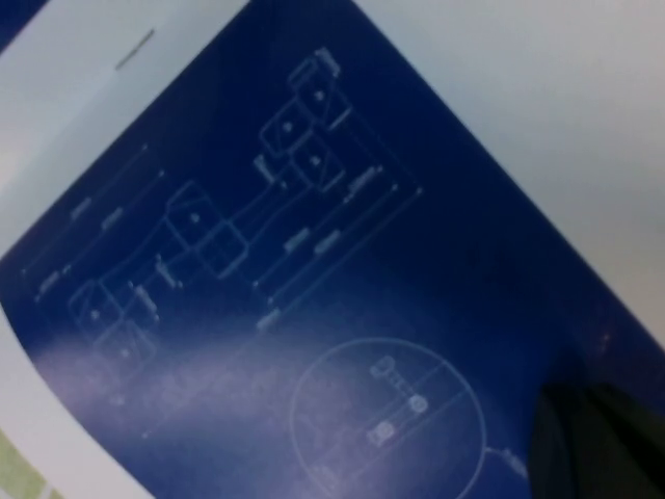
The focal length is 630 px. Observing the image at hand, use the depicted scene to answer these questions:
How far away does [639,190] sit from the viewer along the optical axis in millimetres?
115

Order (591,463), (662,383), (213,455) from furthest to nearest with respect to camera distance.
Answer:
(213,455) → (662,383) → (591,463)

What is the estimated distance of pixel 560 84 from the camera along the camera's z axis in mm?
119

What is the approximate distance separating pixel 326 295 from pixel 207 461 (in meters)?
0.046

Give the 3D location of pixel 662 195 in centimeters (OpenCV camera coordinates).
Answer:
(6.0, -1.2, 11.4)

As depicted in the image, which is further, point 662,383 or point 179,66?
point 179,66

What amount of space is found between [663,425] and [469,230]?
47mm

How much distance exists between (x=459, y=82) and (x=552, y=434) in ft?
0.220

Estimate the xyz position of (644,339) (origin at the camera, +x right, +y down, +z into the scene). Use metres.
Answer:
(0.057, 0.014, 0.115)

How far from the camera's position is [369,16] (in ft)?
0.418

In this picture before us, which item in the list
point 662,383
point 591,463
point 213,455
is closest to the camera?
point 591,463

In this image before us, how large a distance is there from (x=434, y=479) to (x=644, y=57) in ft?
0.290

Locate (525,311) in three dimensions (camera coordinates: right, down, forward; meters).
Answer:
(0.037, 0.009, 0.120)

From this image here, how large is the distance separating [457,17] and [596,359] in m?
0.070

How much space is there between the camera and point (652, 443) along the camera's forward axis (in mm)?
93

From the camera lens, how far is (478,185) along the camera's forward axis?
12.2cm

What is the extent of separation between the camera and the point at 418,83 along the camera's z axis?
125 mm

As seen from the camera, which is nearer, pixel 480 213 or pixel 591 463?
pixel 591 463

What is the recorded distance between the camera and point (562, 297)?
119 millimetres

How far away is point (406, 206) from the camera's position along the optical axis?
0.126 metres

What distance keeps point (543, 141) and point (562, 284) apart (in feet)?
0.089

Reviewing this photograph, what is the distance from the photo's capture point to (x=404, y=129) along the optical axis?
12.6 cm

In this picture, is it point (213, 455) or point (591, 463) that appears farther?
point (213, 455)
